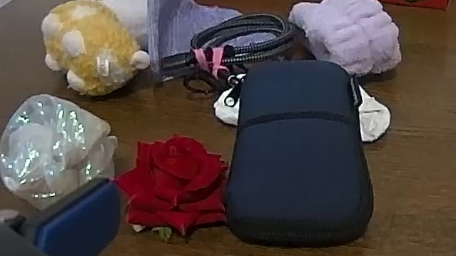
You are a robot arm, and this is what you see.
[request] Find the depth of the rose near 175,183.
[a] 0.539 m
[b] 0.366 m
[c] 0.248 m
[d] 0.169 m
[reply] [c] 0.248 m
[request] From this photo, how wide is the navy pouch?
[a] 0.120 m
[b] 0.213 m
[c] 0.068 m
[d] 0.376 m
[reply] [c] 0.068 m
[request] i need the depth for the navy pouch
[a] 0.459 m
[b] 0.845 m
[c] 0.249 m
[d] 0.135 m
[reply] [c] 0.249 m
